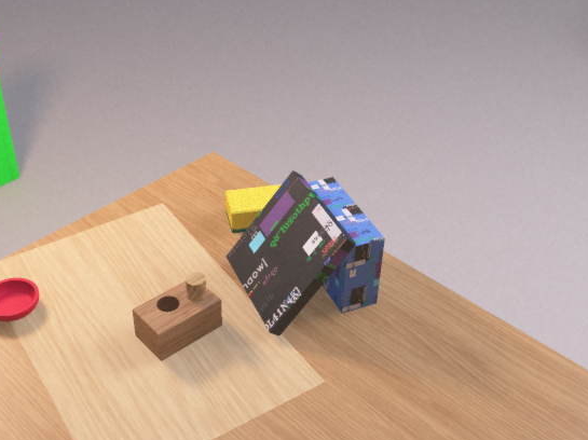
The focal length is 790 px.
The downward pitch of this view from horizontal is 38 deg.
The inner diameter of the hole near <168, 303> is 2.7 centimeters.
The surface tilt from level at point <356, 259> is 90 deg.
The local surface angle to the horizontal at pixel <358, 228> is 0 deg.
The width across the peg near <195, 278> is 2.4 centimeters.
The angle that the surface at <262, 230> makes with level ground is 51 deg.
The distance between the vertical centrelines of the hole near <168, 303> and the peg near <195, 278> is 3.6 centimeters.
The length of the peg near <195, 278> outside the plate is 2.6 centimeters.
